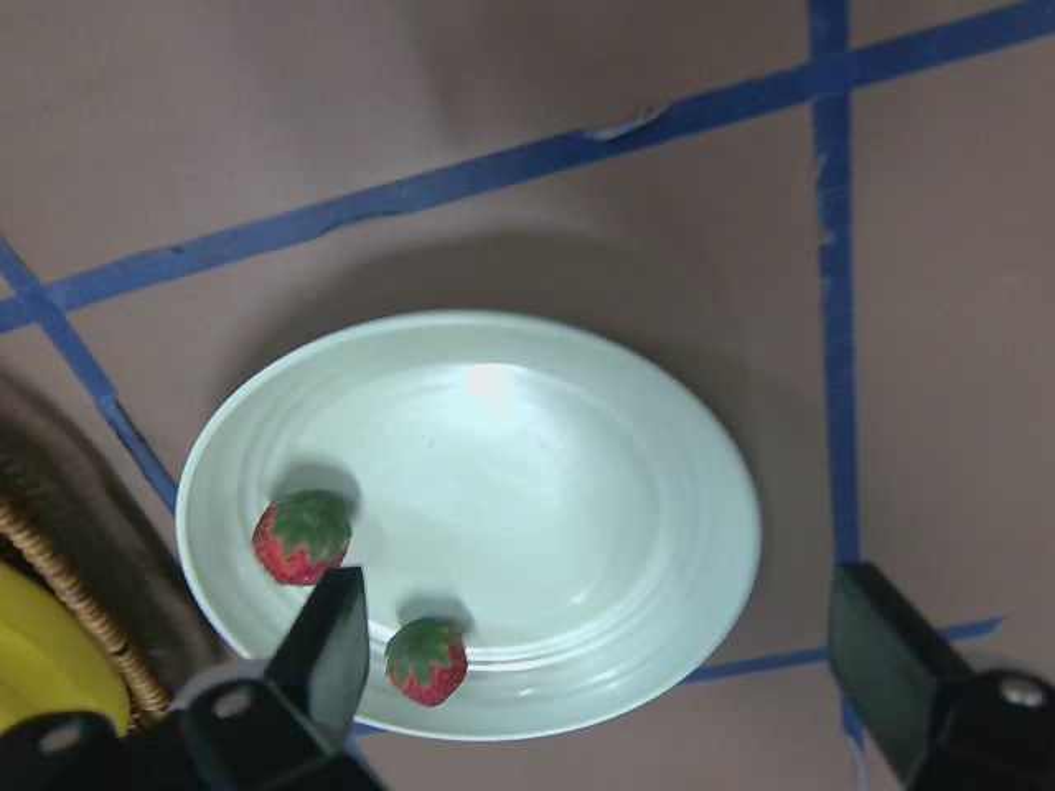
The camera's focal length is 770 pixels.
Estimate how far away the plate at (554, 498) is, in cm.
25.4
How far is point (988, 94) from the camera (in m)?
0.198
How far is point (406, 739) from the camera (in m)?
0.367
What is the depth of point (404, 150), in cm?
20.7
